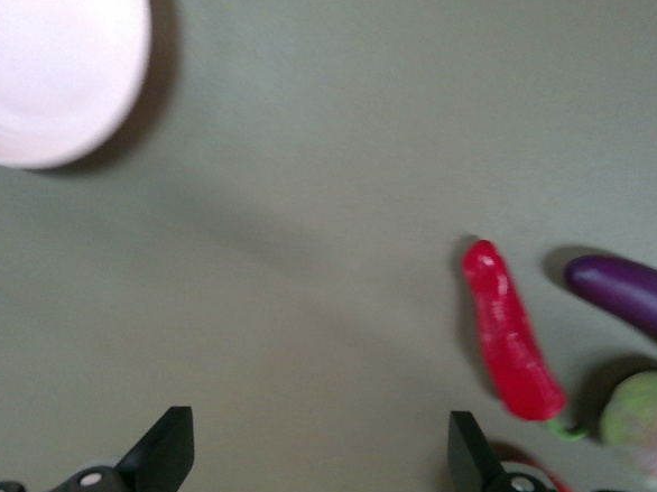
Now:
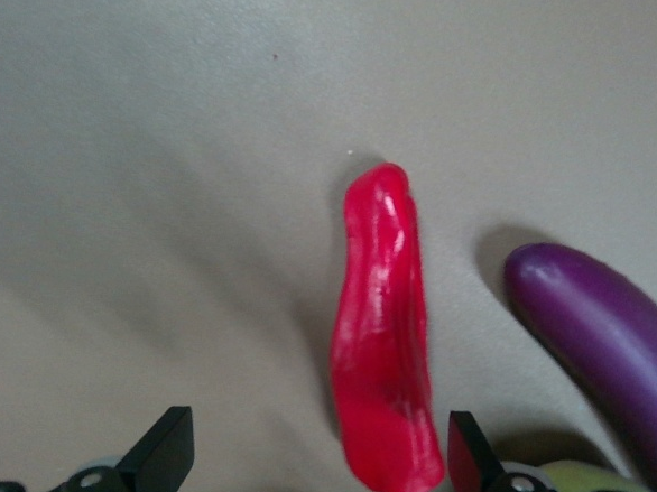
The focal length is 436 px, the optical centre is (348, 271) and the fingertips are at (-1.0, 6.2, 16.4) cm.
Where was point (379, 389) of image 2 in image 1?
[514, 362]
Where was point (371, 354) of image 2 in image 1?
[504, 345]
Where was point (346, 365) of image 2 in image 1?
[492, 355]
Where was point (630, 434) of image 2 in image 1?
out of view
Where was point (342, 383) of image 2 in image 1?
[492, 366]
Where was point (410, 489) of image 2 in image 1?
[547, 413]
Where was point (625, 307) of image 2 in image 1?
[642, 280]
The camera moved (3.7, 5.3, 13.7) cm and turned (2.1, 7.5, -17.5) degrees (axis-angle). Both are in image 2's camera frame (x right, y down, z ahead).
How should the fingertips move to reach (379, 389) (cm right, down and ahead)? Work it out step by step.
In image 1: (514, 362)
Lens distortion: small, but the point shifts too little to triangulate reliably
Estimated depth ≈ 16.1 cm
Right of the camera = (x - centre x) × depth / focal length = (379 - 348) × 16.1 / 436 = 1.1 cm
Down from the camera = (y - centre y) × depth / focal length = (389 - 271) × 16.1 / 436 = 4.4 cm
Offset = (right, down, depth) - fingertips = (1.1, 4.4, 16.1) - (-1.0, 6.2, 16.4) = (2.1, -1.8, -0.3) cm
Would closing now pinch that exact spot? no
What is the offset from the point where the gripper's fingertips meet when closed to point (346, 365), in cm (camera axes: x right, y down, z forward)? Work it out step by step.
In image 1: (492, 355)
Lens distortion: small
With the camera's turn undone = (492, 355) rotated by (-2.1, -7.5, 17.5) degrees = (400, 399)
Disparity in x = 400 - 346 = 54 px
Pixels from centre = 400 - 348 = 52 px
Depth = (focal length × move right - pixels from centre × move ahead) / disparity = (436 × 3.7 - 52 × 13.7) / 54 = (1613.2 - 712.4) / 54 = 900.8 / 54 = 16.7 cm
Right of the camera = (x - centre x) × depth / focal length = (346 - 348) × 16.7 / 436 = -0.1 cm
Down from the camera = (y - centre y) × depth / focal length = (365 - 271) × 16.7 / 436 = 3.6 cm
Offset = (right, down, depth) - fingertips = (-0.1, 3.6, 16.7) - (-1.0, 6.2, 16.4) = (0.9, -2.6, 0.3) cm
Would closing now pinch that exact spot? no
